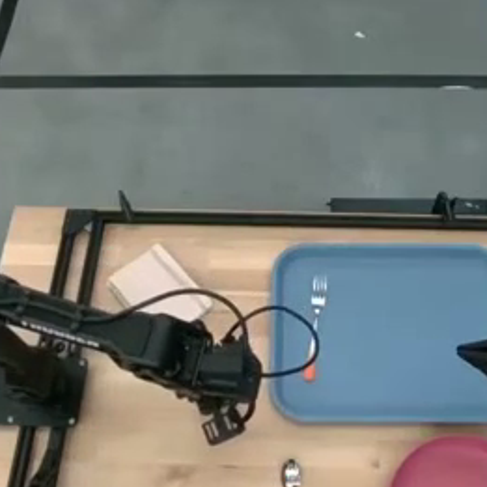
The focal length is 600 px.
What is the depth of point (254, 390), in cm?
75.7
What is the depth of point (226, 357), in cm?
74.1
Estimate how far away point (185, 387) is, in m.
0.707
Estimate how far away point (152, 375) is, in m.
0.688
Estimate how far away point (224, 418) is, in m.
0.831
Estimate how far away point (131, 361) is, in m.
0.678
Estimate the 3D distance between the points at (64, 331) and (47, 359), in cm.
27.8
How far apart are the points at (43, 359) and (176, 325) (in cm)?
32.6
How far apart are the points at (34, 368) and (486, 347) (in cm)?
67.1
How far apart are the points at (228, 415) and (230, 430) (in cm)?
2.1
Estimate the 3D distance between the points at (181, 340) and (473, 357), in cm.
41.4
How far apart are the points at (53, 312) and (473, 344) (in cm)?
56.4
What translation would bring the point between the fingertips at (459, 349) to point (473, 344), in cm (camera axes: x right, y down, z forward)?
1.9, -0.8, 0.0
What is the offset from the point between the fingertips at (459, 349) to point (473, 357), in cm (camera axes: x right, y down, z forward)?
1.6, 1.0, -1.0
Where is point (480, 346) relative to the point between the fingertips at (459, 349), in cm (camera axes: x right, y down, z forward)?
2.9, -0.6, -0.3
